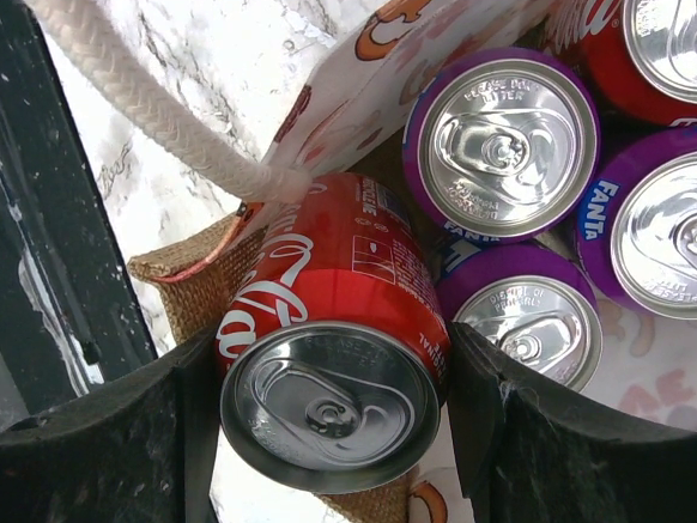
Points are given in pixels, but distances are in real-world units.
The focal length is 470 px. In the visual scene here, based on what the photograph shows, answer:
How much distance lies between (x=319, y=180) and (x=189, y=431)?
105 millimetres

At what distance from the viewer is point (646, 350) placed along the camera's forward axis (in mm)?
195

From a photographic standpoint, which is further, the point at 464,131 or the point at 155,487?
the point at 464,131

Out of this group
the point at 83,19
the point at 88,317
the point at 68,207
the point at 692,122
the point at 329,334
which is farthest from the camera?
the point at 88,317

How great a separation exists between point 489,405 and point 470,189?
78 mm

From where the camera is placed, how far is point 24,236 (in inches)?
12.73

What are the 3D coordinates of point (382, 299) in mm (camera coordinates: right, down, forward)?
(8, 9, 111)

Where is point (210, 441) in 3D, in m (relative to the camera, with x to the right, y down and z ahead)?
(-0.035, 0.045, 0.118)

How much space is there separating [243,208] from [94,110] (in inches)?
8.83

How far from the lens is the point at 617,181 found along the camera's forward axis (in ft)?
0.485

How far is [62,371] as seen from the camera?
0.349 metres

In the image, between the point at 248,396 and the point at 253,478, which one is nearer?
the point at 248,396

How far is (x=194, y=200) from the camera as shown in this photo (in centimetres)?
29.5

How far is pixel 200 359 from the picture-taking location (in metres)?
0.112

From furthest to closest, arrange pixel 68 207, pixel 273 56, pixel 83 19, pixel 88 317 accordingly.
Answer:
pixel 88 317, pixel 68 207, pixel 273 56, pixel 83 19

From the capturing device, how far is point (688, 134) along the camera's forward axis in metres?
0.142

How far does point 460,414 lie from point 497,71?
100 mm

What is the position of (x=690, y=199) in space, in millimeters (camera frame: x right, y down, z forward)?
(103, -19, 138)

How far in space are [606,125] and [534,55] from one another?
45 millimetres

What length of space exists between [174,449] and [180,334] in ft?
0.149

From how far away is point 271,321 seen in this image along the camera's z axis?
10.9cm

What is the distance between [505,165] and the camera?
0.480 feet

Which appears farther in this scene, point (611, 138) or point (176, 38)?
point (176, 38)
